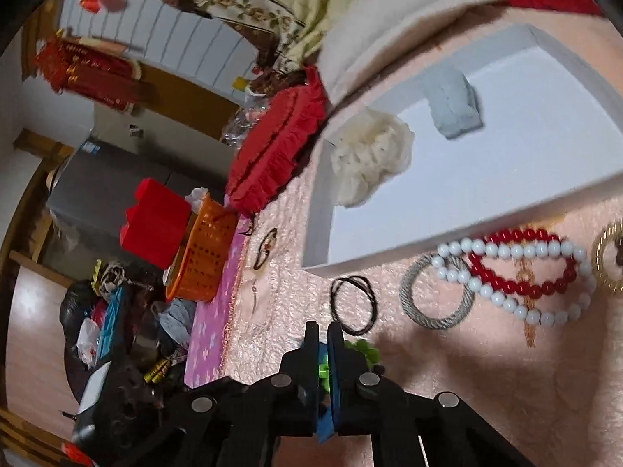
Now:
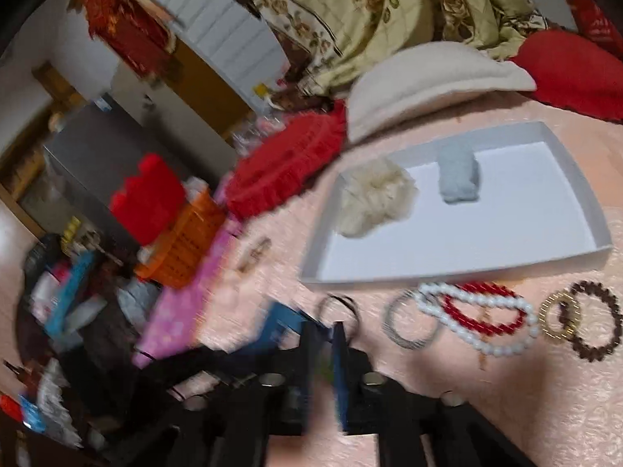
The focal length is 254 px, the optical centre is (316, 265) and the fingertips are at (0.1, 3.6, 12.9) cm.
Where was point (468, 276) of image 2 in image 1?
[494, 224]
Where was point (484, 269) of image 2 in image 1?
[512, 211]
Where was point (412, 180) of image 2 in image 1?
[404, 124]
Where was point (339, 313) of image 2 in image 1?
[354, 297]
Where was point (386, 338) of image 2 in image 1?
[408, 320]
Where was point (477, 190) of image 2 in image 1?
[479, 115]
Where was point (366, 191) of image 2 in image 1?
[355, 150]
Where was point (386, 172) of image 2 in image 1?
[371, 123]
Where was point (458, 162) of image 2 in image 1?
[450, 89]
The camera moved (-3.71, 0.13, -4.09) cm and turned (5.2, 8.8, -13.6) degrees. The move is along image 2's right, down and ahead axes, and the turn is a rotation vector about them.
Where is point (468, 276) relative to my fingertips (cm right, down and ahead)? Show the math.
In image 1: (494, 224)
Lens distortion: too large to triangulate
Estimated depth ≈ 18.6 cm
Right of the camera ≈ 12.8 cm
Down from the camera ≈ 1.0 cm
Offset = (right, down, depth) - fingertips = (12.8, 1.0, 18.6) - (0.1, 3.6, 12.9) = (12.7, -2.6, 5.7) cm
Would closing now pinch that exact spot? no
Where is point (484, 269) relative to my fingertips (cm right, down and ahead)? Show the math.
In image 1: (512, 211)
Lens distortion: too large to triangulate
Estimated depth ≈ 17.0 cm
Right of the camera ≈ 13.4 cm
Down from the camera ≈ 0.4 cm
Offset = (right, down, depth) - fingertips = (13.4, 0.4, 17.0) - (0.1, 3.6, 12.9) = (13.3, -3.2, 4.1) cm
Would closing now pinch that exact spot? no
